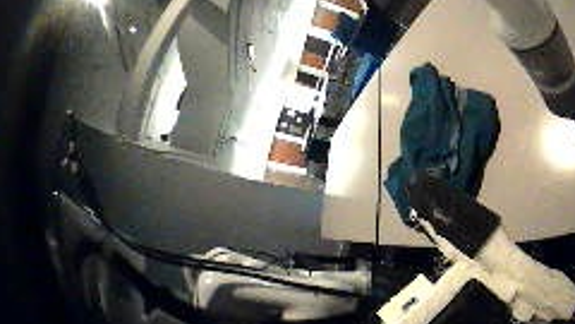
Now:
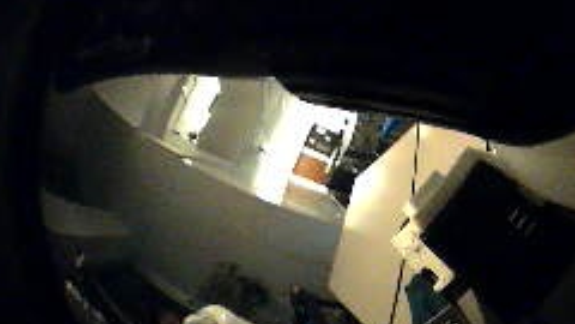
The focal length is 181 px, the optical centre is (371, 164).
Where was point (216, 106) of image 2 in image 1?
[183, 103]
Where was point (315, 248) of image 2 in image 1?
[303, 221]
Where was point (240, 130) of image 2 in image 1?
[211, 123]
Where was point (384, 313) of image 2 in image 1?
[370, 219]
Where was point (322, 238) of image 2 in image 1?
[308, 211]
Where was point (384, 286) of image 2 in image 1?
[367, 199]
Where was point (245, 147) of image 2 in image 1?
[218, 139]
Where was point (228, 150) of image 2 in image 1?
[202, 146]
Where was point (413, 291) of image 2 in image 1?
[389, 181]
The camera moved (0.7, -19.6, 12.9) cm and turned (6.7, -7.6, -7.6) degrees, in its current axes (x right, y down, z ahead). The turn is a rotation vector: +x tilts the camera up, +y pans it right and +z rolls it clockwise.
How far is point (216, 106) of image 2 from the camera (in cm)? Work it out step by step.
Match in image 1: (183, 103)
Lens distortion: too large to triangulate
Estimated depth ≈ 280.1 cm
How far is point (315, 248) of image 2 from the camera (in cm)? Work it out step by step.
Match in image 1: (303, 221)
Lens distortion: too large to triangulate
Estimated depth ≈ 201.8 cm
